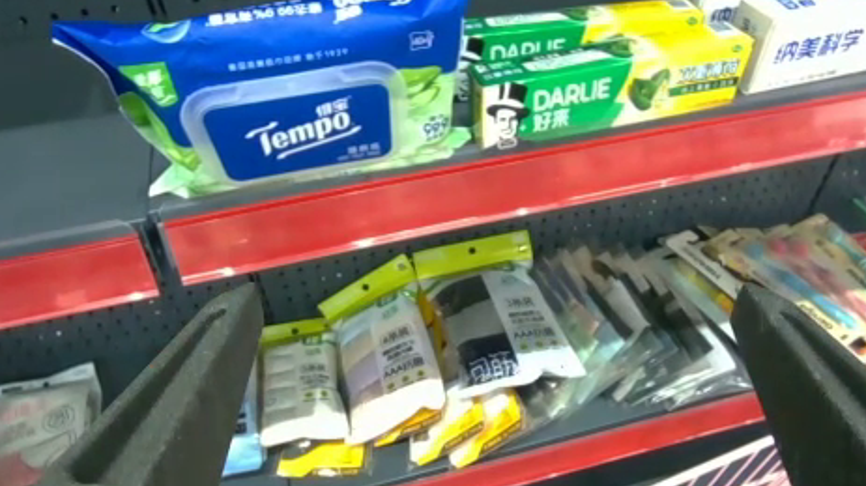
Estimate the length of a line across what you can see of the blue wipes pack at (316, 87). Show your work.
Real span ≈ 16.2 cm
Edges: (123, 109), (454, 72)
Span in pixels = √((454 - 123)² + (109 - 72)²) = 333 px
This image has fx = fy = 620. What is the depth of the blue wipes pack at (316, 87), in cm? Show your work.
Distance from the camera = focal length · real span / span in pixels = 620 · 16.2 / 333 = 30.2 cm
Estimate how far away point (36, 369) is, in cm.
75.3
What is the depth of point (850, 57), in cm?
41.2
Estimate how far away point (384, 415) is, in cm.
66.7
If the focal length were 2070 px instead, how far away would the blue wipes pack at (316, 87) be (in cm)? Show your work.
Distance from the camera = focal length · real span / span in pixels = 2070 · 16.2 / 333 = 100.7 cm
